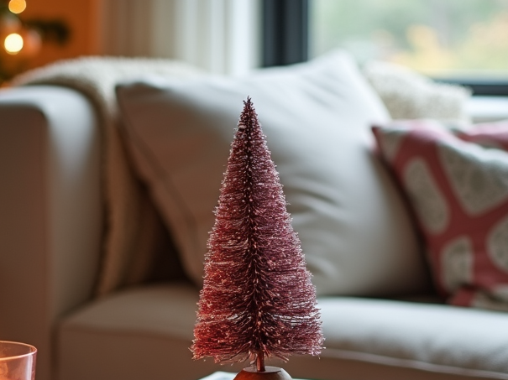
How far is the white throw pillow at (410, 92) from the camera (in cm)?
203.1
